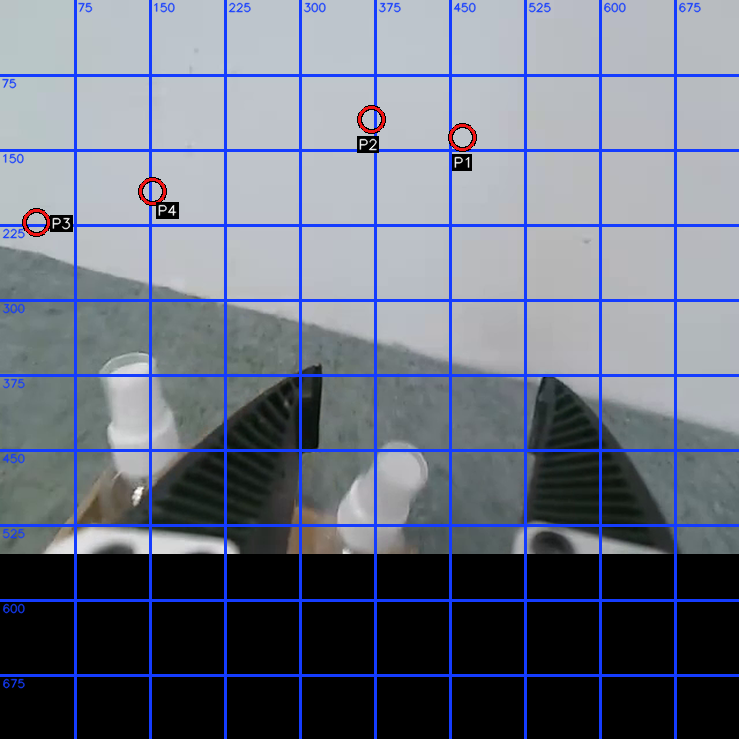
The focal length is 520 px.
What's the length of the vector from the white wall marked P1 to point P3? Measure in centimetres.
34.1 centimeters

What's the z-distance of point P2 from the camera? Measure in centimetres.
31.8 centimeters

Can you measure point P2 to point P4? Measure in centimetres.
17.4 centimeters

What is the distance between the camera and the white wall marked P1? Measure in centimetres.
31.5 centimeters

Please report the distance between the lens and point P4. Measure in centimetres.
37.9 centimeters

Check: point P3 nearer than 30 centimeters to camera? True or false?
False

